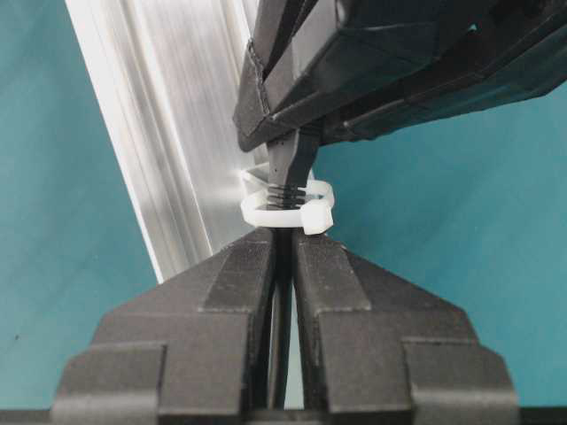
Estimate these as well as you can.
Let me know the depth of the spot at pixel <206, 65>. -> About 7.2 in.
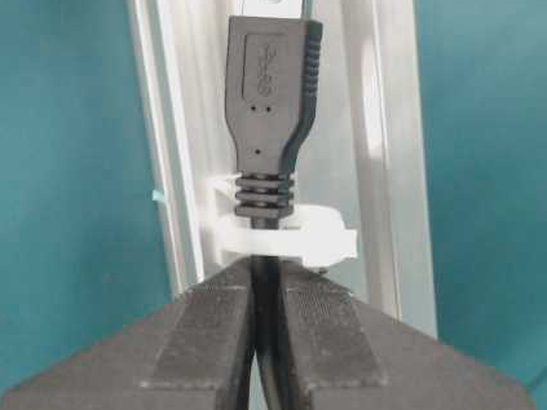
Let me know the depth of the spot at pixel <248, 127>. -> About 6.1 in.
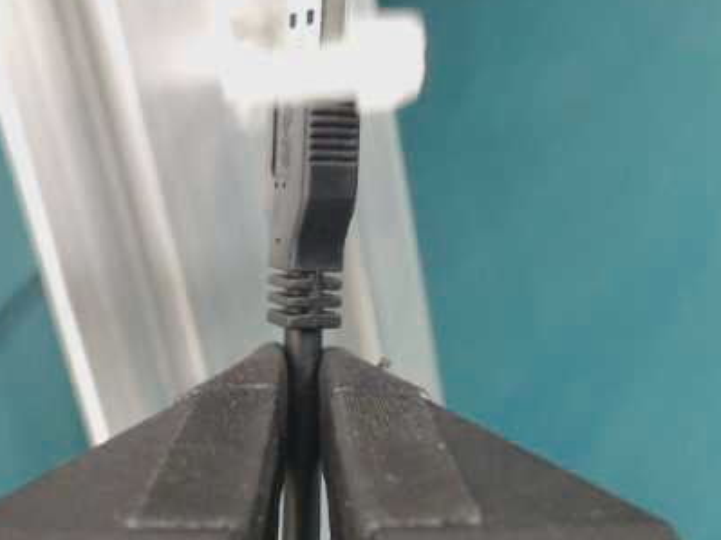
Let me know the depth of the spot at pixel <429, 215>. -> About 9.2 in.
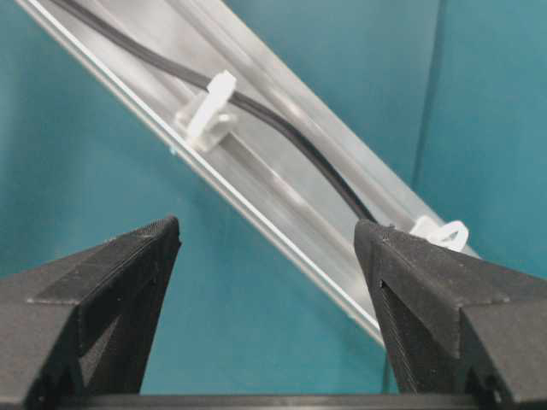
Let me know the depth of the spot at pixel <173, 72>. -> About 9.4 in.
